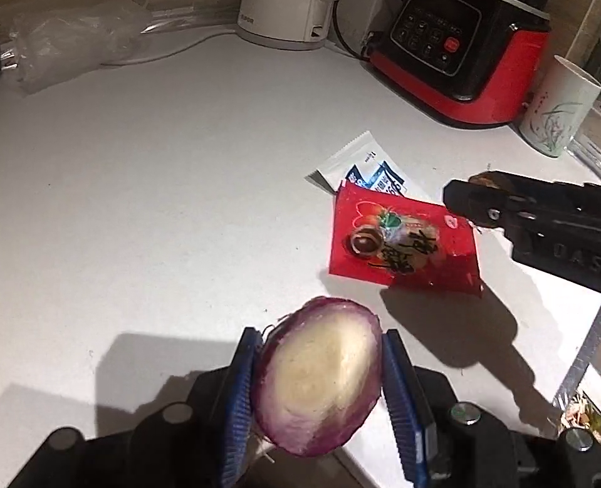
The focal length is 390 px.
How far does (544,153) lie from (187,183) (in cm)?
49.0

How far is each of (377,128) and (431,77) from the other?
0.12m

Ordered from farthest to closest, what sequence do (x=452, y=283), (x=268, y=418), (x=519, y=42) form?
(x=519, y=42), (x=452, y=283), (x=268, y=418)

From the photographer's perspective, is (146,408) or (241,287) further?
(241,287)

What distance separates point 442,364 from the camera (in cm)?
23.2

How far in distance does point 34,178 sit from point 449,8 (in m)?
0.49

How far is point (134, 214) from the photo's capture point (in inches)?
10.58

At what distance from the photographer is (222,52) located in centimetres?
48.6

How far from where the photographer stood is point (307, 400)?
9.8 cm

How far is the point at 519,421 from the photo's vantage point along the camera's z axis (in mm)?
209

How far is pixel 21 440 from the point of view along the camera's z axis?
0.492ft

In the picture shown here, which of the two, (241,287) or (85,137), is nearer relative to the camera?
(241,287)

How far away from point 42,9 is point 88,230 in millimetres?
394

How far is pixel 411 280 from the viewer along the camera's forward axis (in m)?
0.27

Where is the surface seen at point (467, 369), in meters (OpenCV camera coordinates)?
(0.111, 0.084, 0.231)

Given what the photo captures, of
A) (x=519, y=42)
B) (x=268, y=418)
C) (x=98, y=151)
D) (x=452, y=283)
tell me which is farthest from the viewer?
(x=519, y=42)

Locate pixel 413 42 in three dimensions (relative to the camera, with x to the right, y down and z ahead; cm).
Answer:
(14.5, -26.6, 44.5)

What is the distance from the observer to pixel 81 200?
0.881ft

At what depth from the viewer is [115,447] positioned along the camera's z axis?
0.220ft

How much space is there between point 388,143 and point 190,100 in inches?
8.61

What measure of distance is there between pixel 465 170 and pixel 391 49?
0.21 meters

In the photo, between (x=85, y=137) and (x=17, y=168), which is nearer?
(x=17, y=168)

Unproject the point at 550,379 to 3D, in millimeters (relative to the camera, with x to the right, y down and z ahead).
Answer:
(188, 102, 234)
